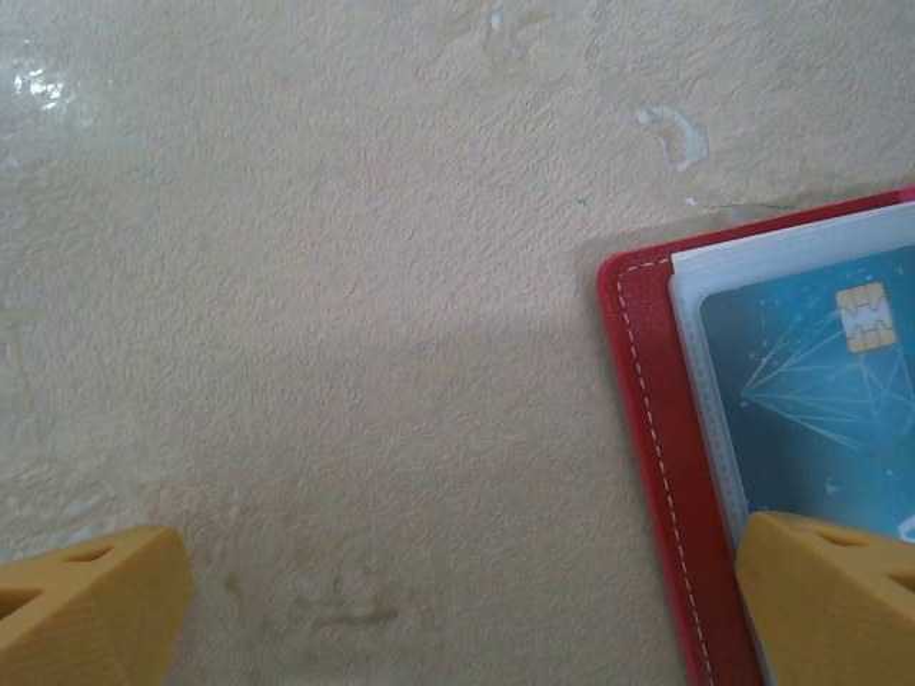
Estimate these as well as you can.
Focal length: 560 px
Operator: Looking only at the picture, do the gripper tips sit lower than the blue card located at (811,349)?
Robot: Yes.
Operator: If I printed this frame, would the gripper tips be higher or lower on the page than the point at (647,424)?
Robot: Lower.
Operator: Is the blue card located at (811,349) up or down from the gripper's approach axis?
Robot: Up.
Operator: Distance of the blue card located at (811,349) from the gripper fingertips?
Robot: 69 mm.
